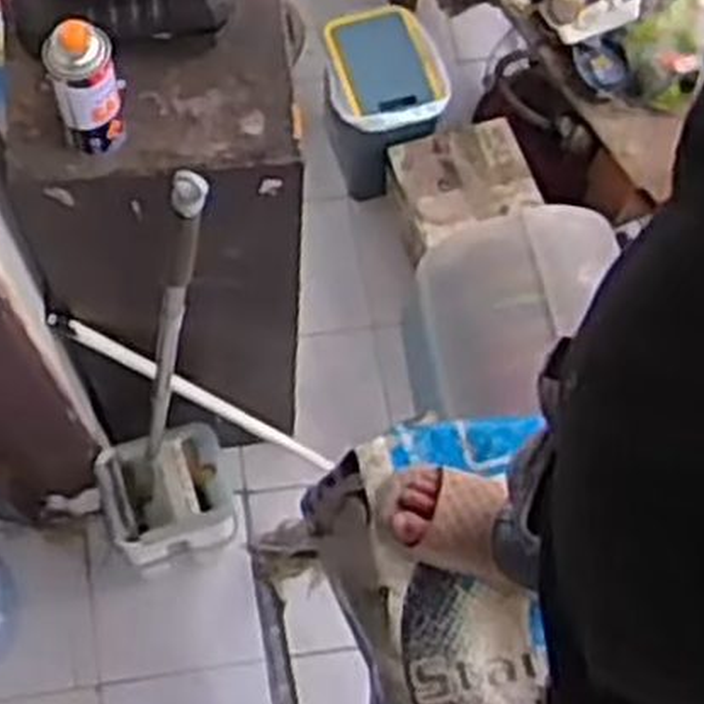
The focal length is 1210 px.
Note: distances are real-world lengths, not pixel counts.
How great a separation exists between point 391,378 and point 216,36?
1167mm

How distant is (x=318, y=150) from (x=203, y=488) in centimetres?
92.4

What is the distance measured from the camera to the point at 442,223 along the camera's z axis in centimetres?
228.3

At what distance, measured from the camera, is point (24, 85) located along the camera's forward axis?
1287 millimetres

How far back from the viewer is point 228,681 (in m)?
2.21

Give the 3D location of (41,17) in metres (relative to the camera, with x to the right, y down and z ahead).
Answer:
(-0.343, -0.369, 1.290)

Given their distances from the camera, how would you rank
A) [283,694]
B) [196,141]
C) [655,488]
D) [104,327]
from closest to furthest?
[655,488], [196,141], [104,327], [283,694]

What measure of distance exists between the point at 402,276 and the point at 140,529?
803 millimetres

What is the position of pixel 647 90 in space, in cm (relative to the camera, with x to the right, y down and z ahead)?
(54.7, -48.8, 228.5)

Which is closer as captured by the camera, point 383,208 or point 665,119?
point 665,119

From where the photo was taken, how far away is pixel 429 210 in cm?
228.9

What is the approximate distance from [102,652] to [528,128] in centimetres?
127.9

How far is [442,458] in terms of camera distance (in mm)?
1391

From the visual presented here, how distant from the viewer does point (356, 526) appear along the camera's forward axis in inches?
54.66

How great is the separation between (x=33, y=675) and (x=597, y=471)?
187.1 cm

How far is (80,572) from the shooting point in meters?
2.17

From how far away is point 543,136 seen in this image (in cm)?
246.6

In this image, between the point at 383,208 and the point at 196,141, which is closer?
the point at 196,141

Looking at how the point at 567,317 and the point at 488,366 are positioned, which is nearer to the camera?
the point at 567,317

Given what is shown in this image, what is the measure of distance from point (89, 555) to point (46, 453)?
15.29 inches

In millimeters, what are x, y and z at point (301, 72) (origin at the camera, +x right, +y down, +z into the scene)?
(-103, -586, 2504)

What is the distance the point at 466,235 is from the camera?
2126 millimetres

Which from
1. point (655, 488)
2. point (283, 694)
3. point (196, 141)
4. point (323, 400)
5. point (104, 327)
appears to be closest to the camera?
point (655, 488)
